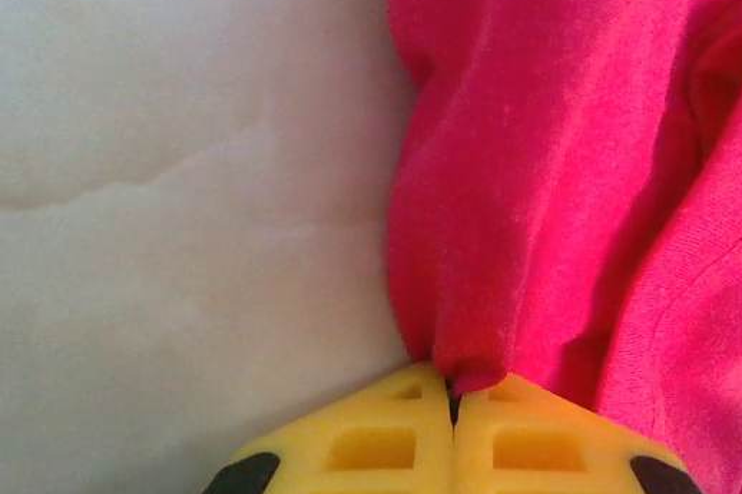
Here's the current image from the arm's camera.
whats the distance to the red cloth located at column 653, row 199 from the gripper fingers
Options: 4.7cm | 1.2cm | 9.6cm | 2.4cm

4.7cm

